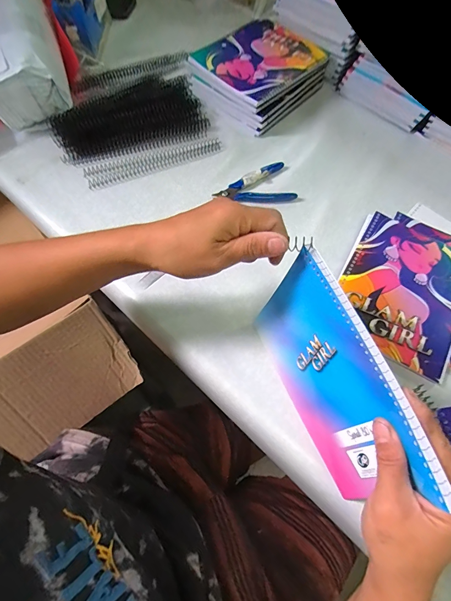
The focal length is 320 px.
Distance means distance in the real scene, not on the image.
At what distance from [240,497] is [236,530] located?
0.089 metres

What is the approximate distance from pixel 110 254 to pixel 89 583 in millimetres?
227

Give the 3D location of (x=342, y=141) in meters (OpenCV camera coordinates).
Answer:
(0.201, -0.272, 0.552)

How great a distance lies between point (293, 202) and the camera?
1.561ft

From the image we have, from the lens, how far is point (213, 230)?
248mm

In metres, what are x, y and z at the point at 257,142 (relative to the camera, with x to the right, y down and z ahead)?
(0.051, -0.257, 0.524)

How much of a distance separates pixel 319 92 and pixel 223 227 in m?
0.506

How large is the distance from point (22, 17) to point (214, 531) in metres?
0.754

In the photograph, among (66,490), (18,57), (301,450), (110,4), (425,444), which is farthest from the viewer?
(110,4)

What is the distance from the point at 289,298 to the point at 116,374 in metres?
0.371

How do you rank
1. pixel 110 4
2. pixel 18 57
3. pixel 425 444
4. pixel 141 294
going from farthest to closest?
pixel 110 4 → pixel 18 57 → pixel 141 294 → pixel 425 444

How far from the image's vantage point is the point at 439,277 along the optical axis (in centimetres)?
41.8

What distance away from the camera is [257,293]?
0.408 metres

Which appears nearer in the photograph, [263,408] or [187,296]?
[263,408]

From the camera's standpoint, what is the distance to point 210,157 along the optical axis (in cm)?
51.1

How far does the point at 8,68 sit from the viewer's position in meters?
0.430

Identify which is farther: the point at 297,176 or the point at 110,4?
the point at 110,4

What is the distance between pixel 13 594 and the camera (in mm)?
171

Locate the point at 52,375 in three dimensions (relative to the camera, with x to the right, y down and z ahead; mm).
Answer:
(-273, 119, 511)

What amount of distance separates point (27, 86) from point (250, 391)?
1.691 ft

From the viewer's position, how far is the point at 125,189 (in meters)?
0.473

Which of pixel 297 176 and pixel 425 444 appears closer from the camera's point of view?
pixel 425 444

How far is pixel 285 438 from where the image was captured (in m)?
0.336
